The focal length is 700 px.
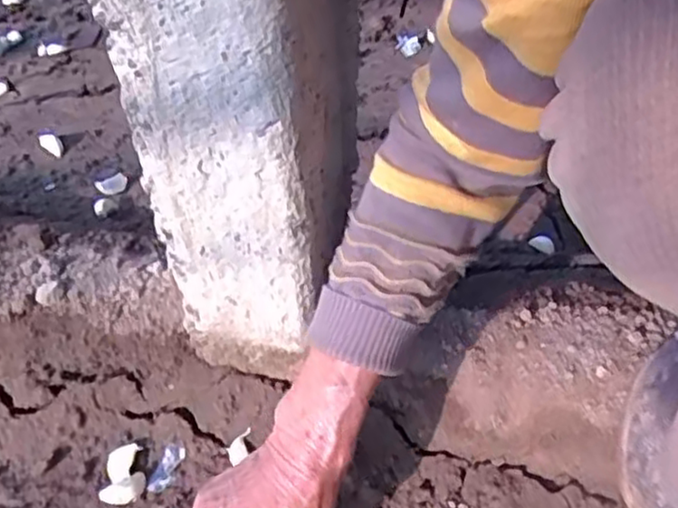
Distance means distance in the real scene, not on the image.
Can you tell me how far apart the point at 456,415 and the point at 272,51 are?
1.036ft

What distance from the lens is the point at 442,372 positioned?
548mm

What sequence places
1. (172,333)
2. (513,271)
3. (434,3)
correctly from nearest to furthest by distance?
(172,333) → (513,271) → (434,3)

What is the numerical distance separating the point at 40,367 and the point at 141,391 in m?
0.09

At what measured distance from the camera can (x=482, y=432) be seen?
537 millimetres

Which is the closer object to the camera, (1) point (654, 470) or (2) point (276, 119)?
(2) point (276, 119)

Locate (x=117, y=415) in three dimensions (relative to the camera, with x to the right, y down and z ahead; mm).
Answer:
(-185, 135, 597)

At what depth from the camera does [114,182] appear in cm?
88.8

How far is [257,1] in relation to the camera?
33.7cm

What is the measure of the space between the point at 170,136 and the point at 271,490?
215 mm

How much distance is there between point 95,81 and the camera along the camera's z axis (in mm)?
1045

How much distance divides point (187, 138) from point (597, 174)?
259mm

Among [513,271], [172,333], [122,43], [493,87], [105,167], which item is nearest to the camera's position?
[493,87]

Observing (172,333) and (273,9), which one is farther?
(172,333)

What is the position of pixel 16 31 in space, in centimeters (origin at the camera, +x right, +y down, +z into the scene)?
(-54.7, -37.8, 121.7)

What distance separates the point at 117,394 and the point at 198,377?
0.07 m

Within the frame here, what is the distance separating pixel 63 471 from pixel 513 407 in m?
0.37

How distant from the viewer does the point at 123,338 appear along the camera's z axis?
599 mm

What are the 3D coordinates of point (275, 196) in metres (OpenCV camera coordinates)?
(-0.038, -0.035, 0.427)

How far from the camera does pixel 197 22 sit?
0.35 meters

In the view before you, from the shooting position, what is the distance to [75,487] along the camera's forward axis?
0.57 metres

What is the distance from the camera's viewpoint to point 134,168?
930 mm

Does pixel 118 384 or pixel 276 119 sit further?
pixel 118 384
